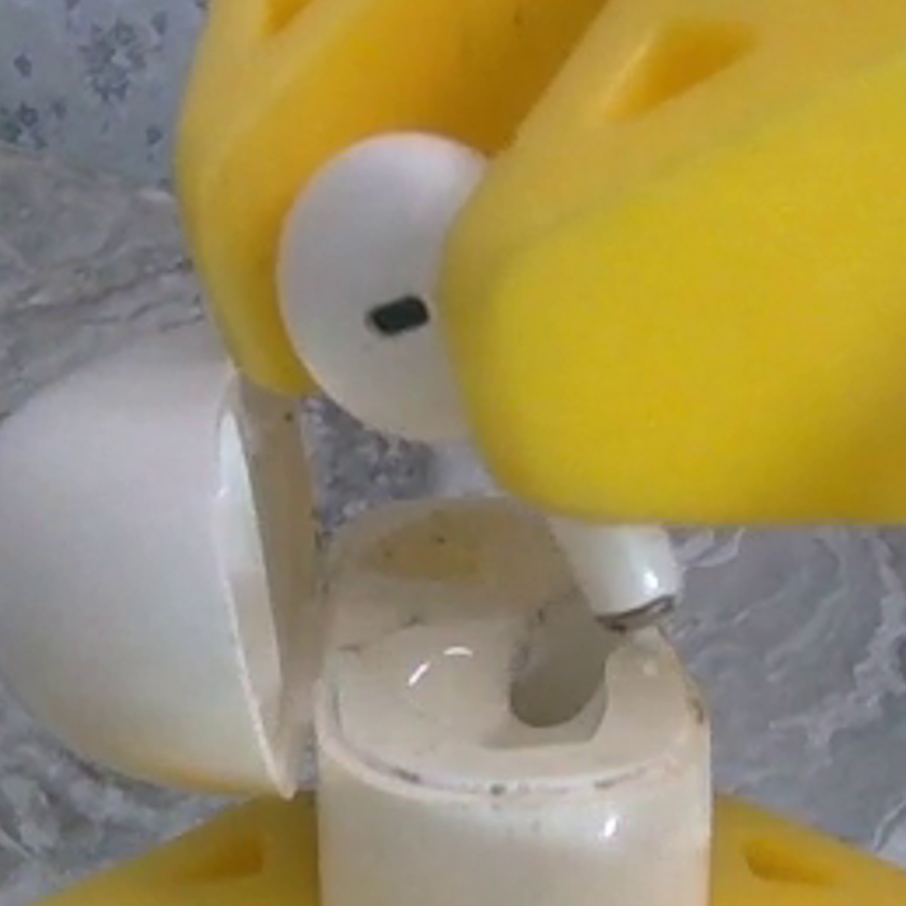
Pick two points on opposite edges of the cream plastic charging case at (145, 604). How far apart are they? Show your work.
Actual size ≈ 2.3 cm
Edges: (145, 348), (145, 778)
Size in pixels = 778 - 348 = 430 px
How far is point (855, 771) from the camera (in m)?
0.421
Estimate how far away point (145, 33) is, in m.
0.773
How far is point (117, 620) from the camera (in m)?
0.064
